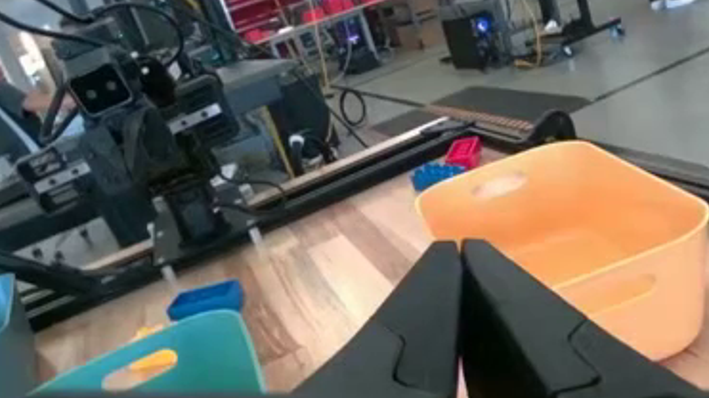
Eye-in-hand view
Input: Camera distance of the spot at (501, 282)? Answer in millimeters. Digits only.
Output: 85
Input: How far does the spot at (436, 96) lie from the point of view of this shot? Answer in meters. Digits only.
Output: 4.960
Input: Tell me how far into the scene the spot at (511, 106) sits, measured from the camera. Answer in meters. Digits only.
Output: 4.100
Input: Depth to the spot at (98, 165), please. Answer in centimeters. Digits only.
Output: 56.1
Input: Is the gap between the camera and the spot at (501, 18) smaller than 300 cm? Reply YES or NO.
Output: NO
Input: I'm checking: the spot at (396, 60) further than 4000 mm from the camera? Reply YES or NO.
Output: YES
